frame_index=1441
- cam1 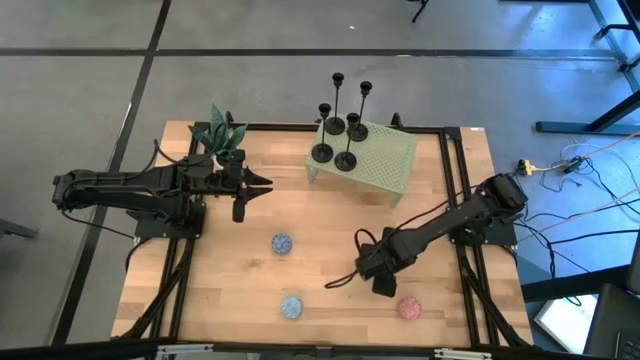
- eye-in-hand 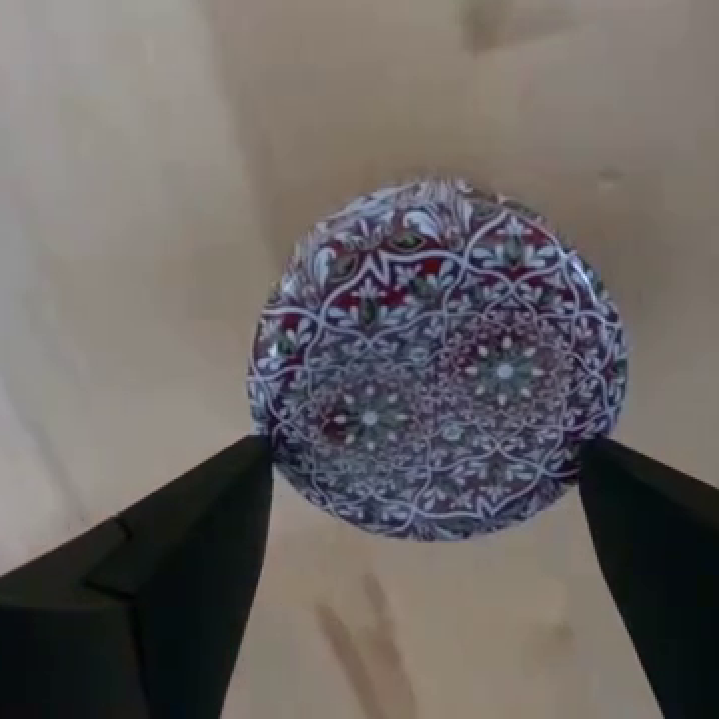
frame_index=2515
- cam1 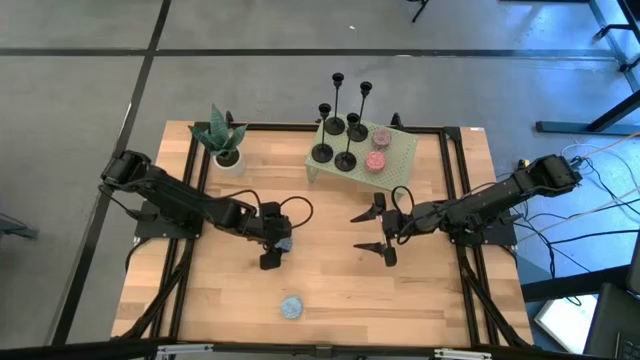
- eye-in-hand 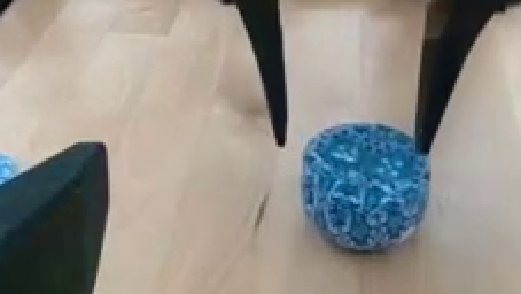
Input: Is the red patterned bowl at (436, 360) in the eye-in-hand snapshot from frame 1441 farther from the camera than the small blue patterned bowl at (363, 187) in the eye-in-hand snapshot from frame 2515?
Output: No.
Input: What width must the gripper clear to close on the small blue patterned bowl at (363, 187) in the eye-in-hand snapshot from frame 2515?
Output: About 0.059 m.
